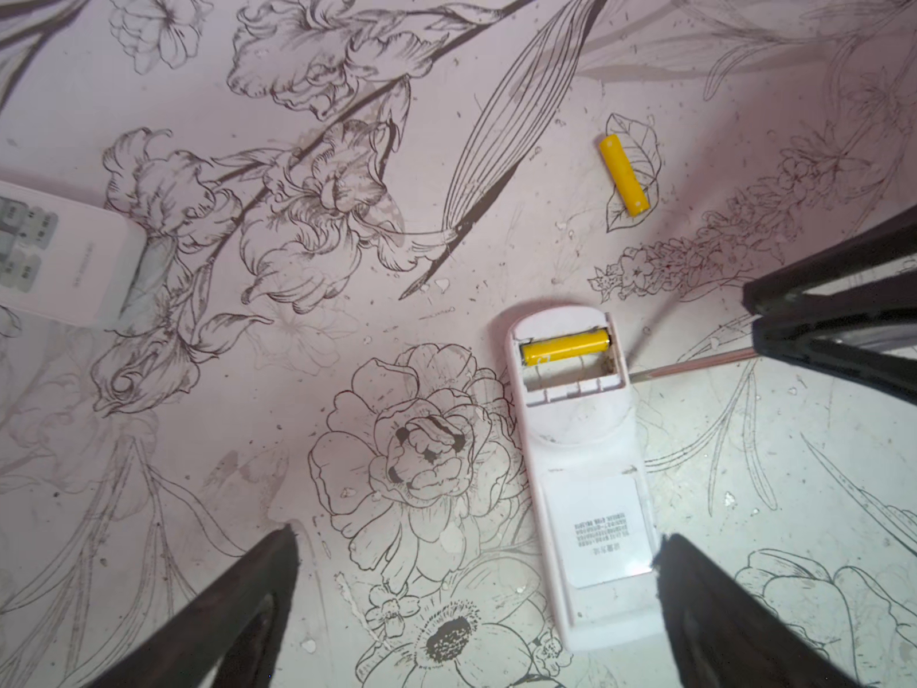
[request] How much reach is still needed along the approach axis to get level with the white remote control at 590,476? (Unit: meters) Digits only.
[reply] 0.072
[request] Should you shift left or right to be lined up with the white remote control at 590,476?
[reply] right
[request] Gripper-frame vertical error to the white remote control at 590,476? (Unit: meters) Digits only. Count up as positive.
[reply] -0.048
